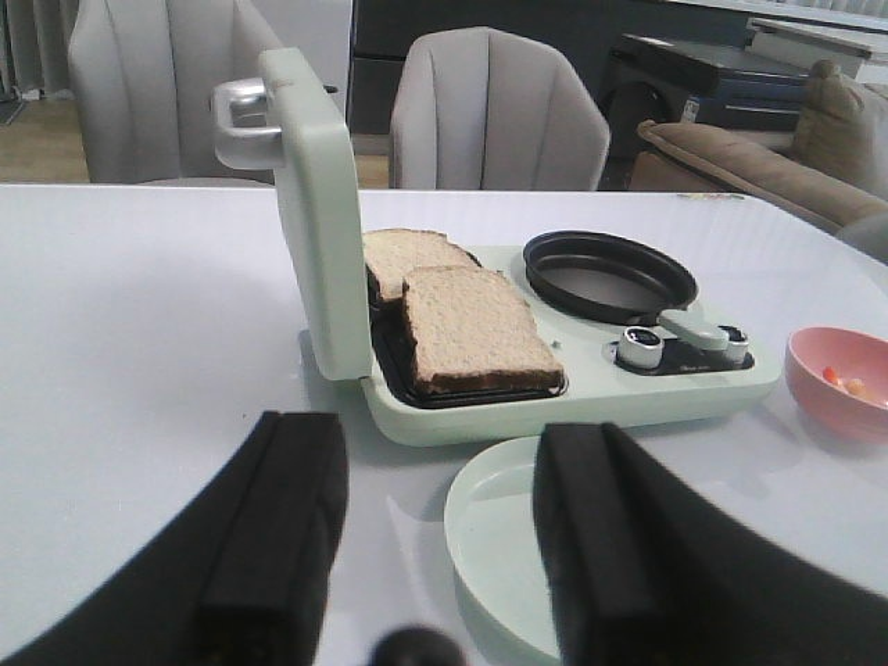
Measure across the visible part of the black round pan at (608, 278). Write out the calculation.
Real span ≈ 15.8 cm
Opposite edges: (523, 257), (692, 300)
Apparent span = √((692 − 523)² + (300 − 257)²) = 174 px
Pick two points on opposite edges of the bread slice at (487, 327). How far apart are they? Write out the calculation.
Real span ≈ 10.0 cm
Opposite edges: (406, 331), (534, 326)
Apparent span = √((534 − 406)² + (331 − 326)²) = 128 px
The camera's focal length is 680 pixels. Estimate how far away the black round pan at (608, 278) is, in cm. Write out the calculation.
Distance from the camera = focal length × real span ÷ apparent span = 680 × 15.8 ÷ 174 = 61.7 cm
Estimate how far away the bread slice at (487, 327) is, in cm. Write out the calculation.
Distance from the camera = focal length × real span ÷ apparent span = 680 × 10.0 ÷ 128 = 53.1 cm
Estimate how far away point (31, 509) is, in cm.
41.3
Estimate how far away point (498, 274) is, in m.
0.58
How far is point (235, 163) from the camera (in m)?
0.38
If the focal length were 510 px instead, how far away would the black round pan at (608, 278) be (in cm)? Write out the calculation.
Distance from the camera = focal length × real span ÷ apparent span = 510 × 15.8 ÷ 174 = 46.3 cm
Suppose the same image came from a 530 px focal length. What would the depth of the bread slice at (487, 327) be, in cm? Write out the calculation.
Distance from the camera = focal length × real span ÷ apparent span = 530 × 10.0 ÷ 128 = 41.4 cm
